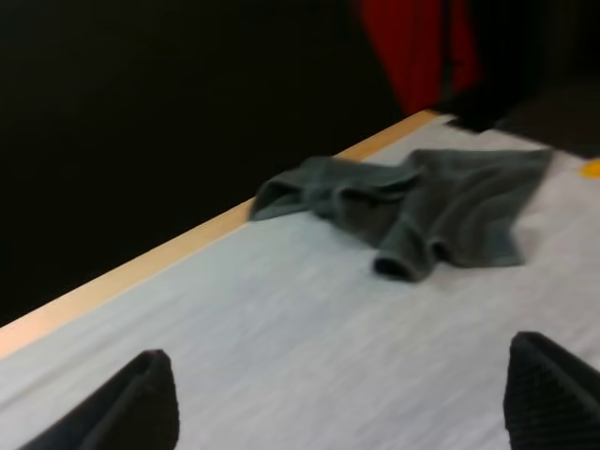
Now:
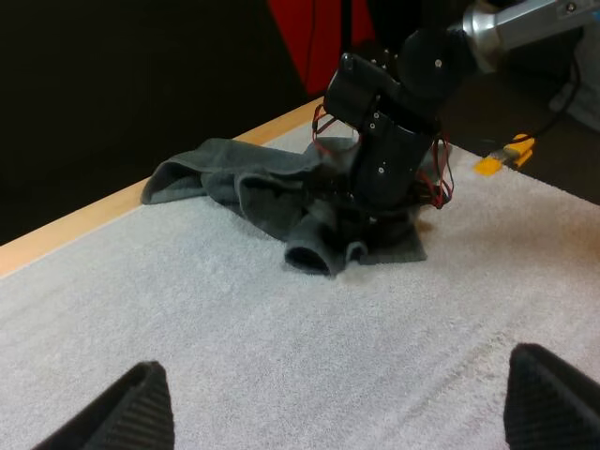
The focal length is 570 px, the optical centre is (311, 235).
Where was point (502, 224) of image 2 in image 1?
out of view
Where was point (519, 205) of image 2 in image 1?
out of view
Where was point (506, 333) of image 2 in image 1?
out of view
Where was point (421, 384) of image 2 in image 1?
hidden
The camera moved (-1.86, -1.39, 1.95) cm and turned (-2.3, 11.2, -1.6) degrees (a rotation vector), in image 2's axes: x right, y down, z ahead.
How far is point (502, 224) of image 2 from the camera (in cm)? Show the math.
Same point in image 1: out of view, so can't triangulate
Depth ≈ 62.4 cm
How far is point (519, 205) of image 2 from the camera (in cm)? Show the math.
Same point in image 1: out of view, so can't triangulate
Depth ≈ 65.2 cm
